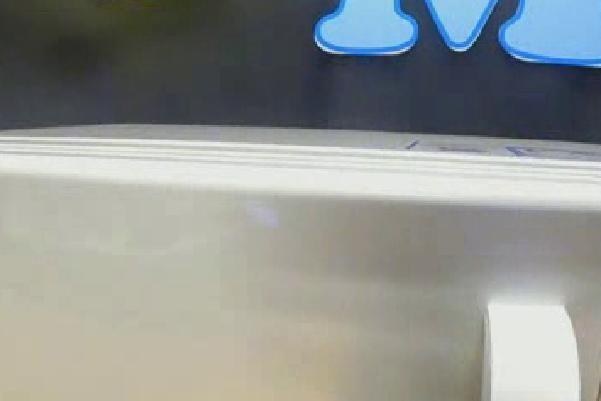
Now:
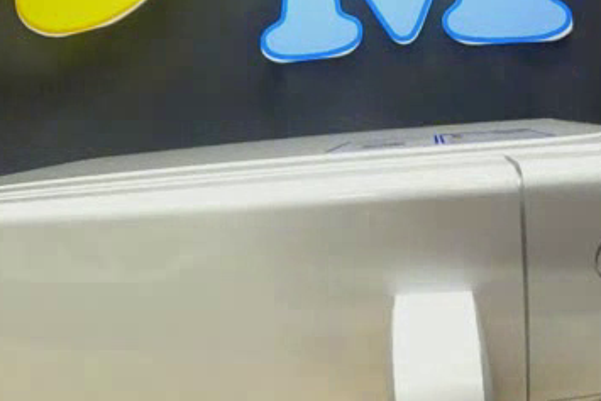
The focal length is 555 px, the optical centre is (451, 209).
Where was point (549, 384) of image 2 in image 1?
out of view
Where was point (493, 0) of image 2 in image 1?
[551, 19]
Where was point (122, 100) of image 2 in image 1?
[164, 72]
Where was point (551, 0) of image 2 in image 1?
out of view
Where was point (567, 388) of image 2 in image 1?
out of view
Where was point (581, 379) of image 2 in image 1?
out of view
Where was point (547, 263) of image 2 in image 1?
out of view
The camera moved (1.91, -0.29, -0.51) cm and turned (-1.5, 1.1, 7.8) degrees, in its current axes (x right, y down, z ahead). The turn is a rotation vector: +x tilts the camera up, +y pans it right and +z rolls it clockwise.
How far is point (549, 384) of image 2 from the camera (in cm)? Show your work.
In image 1: out of view, so can't triangulate
Depth by eye ≈ 14.2 cm
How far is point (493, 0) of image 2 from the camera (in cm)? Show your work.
In image 1: (551, 19)
Lens distortion: too large to triangulate
Depth by eye ≈ 57.6 cm
